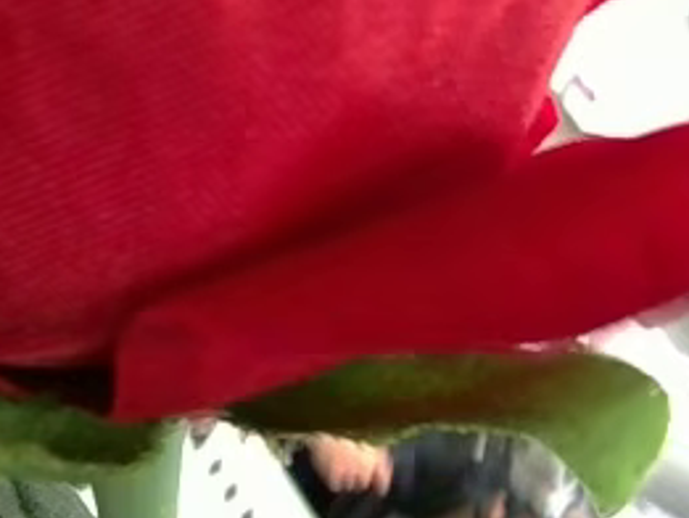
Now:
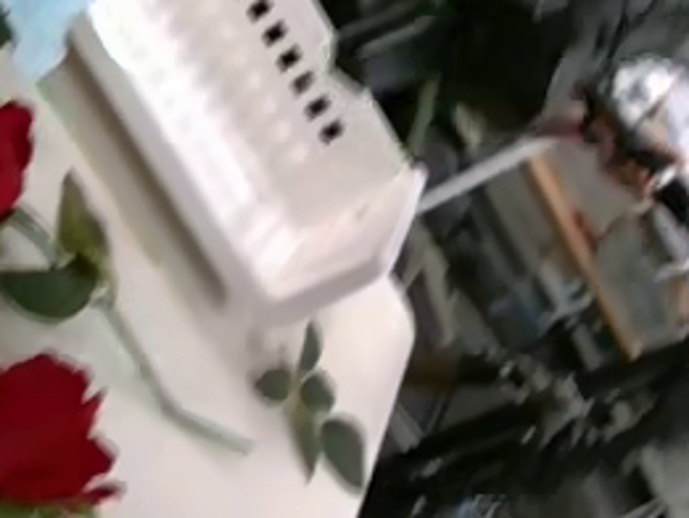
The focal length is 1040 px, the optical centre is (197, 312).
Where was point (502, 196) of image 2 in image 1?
out of view
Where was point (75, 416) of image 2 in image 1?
out of view
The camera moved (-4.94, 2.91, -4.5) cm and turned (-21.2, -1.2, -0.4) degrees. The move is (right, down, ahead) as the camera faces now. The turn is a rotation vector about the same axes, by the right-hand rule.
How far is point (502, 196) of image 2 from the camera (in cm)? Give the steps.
In image 1: out of view, so can't triangulate
Estimated depth ≈ 362.3 cm
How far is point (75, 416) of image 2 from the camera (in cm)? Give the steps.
In image 1: out of view, so can't triangulate
Estimated depth ≈ 43.8 cm
